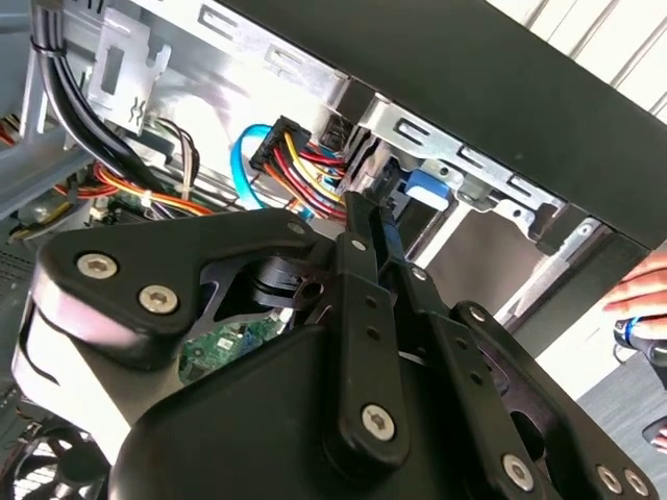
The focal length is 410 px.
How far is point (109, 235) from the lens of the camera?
0.08 metres

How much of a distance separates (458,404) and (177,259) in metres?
0.06

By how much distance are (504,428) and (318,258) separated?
0.210 ft

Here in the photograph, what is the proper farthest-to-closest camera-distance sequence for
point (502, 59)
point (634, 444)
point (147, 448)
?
point (634, 444), point (502, 59), point (147, 448)

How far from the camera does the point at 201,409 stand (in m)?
0.06

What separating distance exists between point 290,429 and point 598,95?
13.1 cm

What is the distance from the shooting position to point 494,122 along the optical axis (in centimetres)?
13.0

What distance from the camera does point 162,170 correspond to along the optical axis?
31.3 cm

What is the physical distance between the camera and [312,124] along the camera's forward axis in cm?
30.0

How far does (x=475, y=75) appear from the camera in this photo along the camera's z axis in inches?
4.87

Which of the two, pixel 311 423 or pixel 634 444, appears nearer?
pixel 311 423

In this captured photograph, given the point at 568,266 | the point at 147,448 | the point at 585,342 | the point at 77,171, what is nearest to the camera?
the point at 147,448

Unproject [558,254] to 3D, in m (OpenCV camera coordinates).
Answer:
(0.089, 0.003, 0.162)

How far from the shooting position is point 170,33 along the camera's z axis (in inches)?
10.75

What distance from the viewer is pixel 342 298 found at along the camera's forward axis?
0.303 ft

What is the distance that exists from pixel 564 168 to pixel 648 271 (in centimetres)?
27.5

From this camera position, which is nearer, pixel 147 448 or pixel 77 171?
pixel 147 448

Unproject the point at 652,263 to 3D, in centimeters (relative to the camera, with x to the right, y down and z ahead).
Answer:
(26.5, 1.3, 33.7)

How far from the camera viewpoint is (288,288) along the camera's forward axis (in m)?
0.11

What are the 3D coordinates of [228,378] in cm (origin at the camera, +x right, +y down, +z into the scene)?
(-1.7, 2.2, 6.9)

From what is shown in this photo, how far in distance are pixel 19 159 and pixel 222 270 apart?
0.17 m

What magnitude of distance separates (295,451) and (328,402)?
10 millimetres
